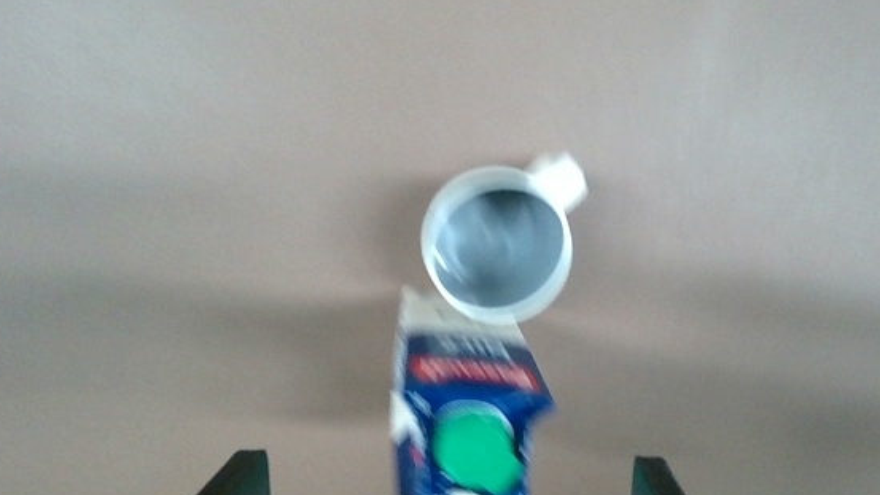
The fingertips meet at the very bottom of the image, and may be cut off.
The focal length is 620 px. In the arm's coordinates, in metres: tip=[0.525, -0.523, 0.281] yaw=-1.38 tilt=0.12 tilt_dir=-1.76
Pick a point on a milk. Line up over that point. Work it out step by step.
Milk: pixel (467, 449)
Spot straight below the gripper: (437, 339)
Offset right in the image ≈ 0.009 m
Offset up in the image ≈ -0.030 m
Image right, in the arm's axes = (cos(yaw), sin(yaw)) = (cos(-1.38), sin(-1.38)) = (0.190, -0.982)
Image up, in the arm's axes = (-sin(yaw), cos(yaw)) = (0.982, 0.190)
Move = offset right × image right + offset up × image up = 0.009 × (0.190, -0.982) + (-0.030) × (0.982, 0.190) = (-0.028, -0.015) m
Target = tip + move = (0.525, -0.523) + (-0.028, -0.015) = (0.497, -0.538) m
Distance to move = √((-0.028)² + (-0.015)²) = 0.032 m
Lined up to begin with (within 0.02 m)? 0.032 ≥ 0.02, so no
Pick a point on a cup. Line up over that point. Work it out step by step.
Cup: pixel (497, 242)
Spot straight below the gripper: (437, 339)
Offset right in the image ≈ 0.046 m
Offset up in the image ≈ 0.036 m
Image right, in the arm's axes = (cos(yaw), sin(yaw)) = (cos(-1.38), sin(-1.38)) = (0.190, -0.982)
Image up, in the arm's axes = (-sin(yaw), cos(yaw)) = (0.982, 0.190)
Move = offset right × image right + offset up × image up = 0.046 × (0.190, -0.982) + 0.036 × (0.982, 0.190) = (0.044, -0.038) m
Target = tip + move = (0.525, -0.523) + (0.044, -0.038) = (0.569, -0.561) m
Distance to move = √(0.044² + (-0.038)²) = 0.058 m
Lined up to begin with (within 0.02 m)? 0.058 ≥ 0.02, so no
